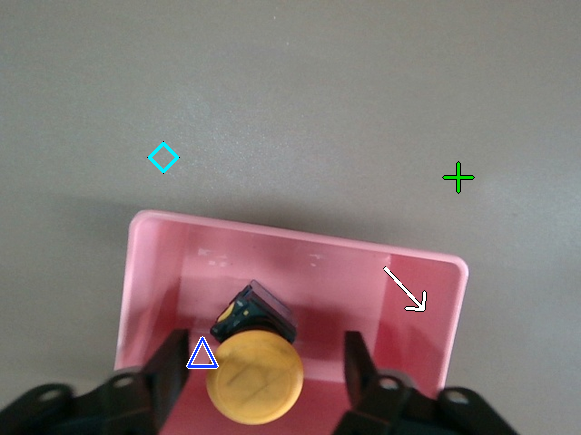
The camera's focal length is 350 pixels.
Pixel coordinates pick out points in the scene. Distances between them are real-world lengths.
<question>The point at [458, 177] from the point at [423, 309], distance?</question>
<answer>Approx. 91 mm</answer>
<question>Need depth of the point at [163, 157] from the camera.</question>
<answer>Approx. 204 mm</answer>
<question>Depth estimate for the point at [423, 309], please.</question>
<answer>Approx. 182 mm</answer>
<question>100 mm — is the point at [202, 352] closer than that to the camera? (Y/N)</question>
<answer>N</answer>
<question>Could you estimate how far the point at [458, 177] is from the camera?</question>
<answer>Approx. 221 mm</answer>
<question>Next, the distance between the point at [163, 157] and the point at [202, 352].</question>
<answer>Approx. 120 mm</answer>
